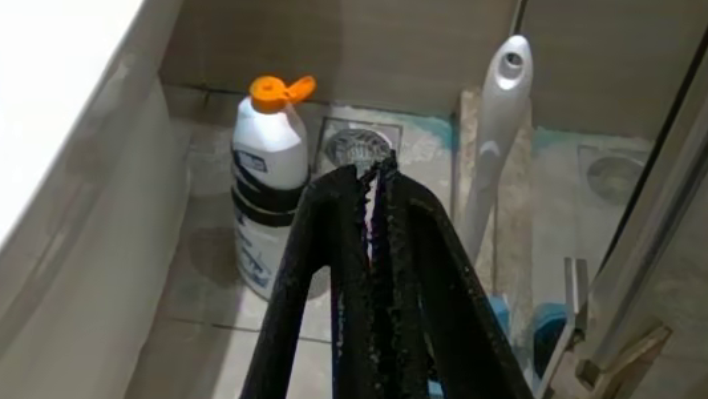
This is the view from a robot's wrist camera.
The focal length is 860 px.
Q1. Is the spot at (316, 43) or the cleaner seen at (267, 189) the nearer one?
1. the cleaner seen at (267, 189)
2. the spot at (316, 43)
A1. 1

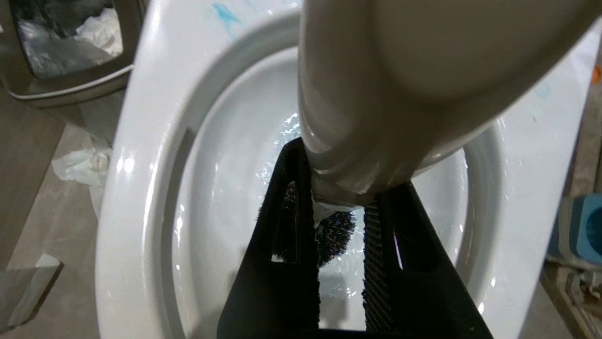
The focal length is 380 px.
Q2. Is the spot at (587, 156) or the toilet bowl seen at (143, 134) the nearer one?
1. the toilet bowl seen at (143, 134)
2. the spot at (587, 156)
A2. 1

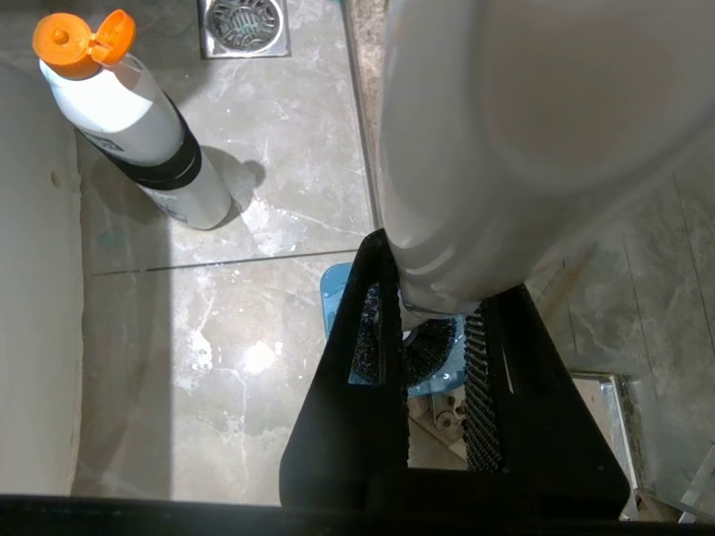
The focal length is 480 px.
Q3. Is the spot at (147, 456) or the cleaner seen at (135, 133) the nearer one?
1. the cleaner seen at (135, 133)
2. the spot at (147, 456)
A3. 1

